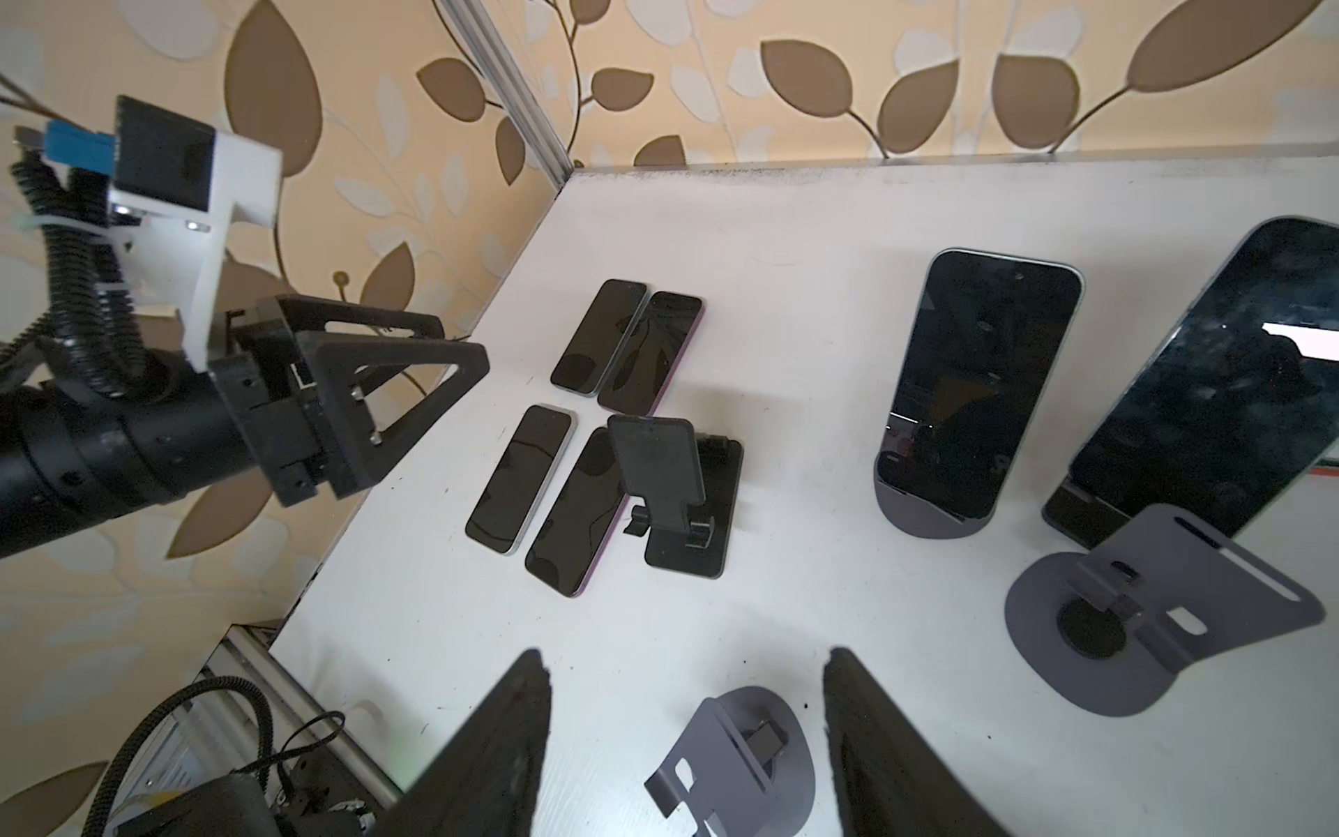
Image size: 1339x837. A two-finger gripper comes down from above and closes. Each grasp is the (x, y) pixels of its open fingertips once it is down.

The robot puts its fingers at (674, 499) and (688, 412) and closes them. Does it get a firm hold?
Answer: Yes

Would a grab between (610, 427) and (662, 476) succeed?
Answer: No

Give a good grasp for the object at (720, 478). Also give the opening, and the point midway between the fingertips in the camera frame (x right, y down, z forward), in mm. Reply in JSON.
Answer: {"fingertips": [[620, 492], [648, 411]], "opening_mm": 64, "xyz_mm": [-34, 30, 356]}

